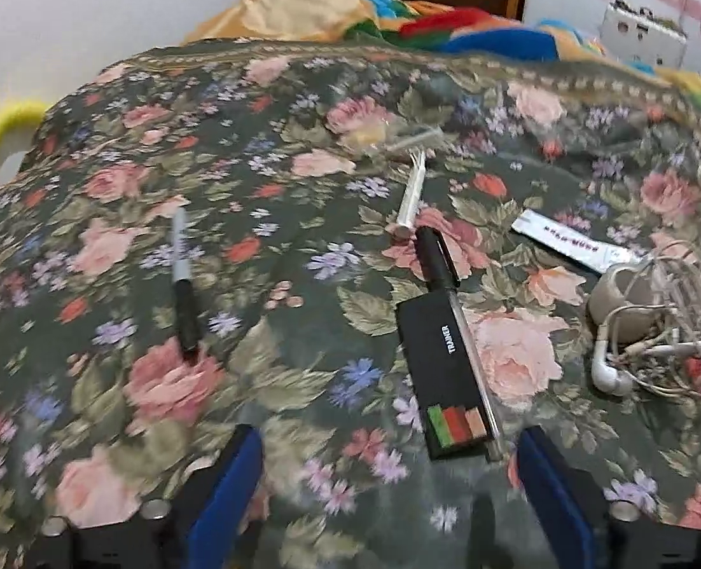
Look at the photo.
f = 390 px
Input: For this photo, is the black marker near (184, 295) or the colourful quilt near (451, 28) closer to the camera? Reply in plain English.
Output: Between the black marker near (184, 295) and the colourful quilt near (451, 28), the one more in the foreground is the black marker.
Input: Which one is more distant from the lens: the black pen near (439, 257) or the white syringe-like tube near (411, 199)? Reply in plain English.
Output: Comparing the white syringe-like tube near (411, 199) and the black pen near (439, 257), the more distant object is the white syringe-like tube.
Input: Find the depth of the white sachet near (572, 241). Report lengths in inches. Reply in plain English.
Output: The camera's distance to the white sachet near (572, 241) comes out to 8.0 inches.
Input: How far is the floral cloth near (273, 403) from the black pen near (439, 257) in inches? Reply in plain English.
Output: Between the floral cloth near (273, 403) and the black pen near (439, 257), the distance is 4.2 inches.
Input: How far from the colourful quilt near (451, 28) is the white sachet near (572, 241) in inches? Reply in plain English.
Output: A straight line from the white sachet near (572, 241) to the colourful quilt near (451, 28) would be 15.2 inches long.
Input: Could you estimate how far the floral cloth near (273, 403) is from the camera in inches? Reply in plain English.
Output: As far as I can tell, the floral cloth near (273, 403) is 5.9 inches from the camera.
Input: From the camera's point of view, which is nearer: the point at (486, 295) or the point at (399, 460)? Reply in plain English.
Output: Between the point at (486, 295) and the point at (399, 460), the one that comes first in depth is the point at (399, 460).
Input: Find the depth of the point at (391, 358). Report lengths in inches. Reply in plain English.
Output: From the viewpoint of this photo, the point at (391, 358) is 6.4 inches away.
